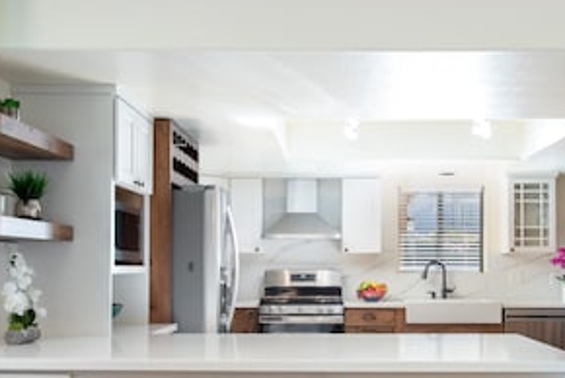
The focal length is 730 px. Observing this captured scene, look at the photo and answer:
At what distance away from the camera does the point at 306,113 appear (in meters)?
4.23

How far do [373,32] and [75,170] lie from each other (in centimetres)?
156

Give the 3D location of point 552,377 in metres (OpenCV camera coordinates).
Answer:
(0.96, 0.67, 2.51)

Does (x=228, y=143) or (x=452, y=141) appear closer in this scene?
(x=228, y=143)

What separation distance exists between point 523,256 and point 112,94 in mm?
4605

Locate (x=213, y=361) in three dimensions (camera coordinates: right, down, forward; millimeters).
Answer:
(-241, 608, 2549)

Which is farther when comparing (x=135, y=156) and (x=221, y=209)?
(x=221, y=209)

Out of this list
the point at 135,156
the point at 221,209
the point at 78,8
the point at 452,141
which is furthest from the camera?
the point at 452,141

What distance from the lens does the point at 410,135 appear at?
20.9 feet

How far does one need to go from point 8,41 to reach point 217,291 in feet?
6.51

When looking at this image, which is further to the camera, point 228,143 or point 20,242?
point 228,143

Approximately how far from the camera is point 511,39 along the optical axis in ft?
9.41

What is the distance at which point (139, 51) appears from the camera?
3.01 meters

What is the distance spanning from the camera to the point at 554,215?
6533mm

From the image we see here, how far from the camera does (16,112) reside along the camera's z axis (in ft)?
10.3

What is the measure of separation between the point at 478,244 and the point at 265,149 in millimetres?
2588

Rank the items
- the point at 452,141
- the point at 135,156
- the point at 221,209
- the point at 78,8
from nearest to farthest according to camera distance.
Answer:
the point at 78,8 < the point at 135,156 < the point at 221,209 < the point at 452,141

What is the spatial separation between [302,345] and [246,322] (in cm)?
364

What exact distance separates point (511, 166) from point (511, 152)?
1.20 ft

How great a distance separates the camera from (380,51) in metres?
2.94

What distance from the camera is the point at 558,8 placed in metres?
2.86

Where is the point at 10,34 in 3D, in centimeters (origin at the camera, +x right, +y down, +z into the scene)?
(-106, -60, 302)

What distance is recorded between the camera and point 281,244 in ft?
22.8
